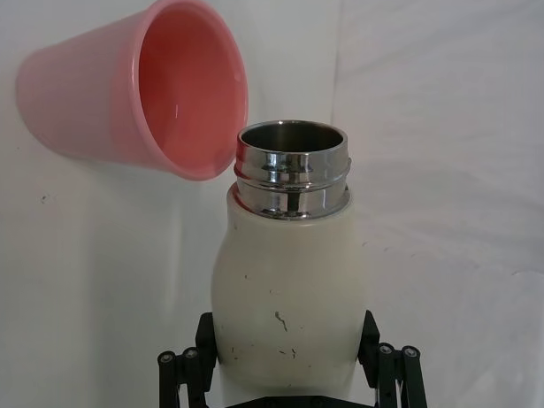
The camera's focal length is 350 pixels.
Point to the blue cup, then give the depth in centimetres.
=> not in view
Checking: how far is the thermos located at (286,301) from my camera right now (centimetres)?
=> 12.6
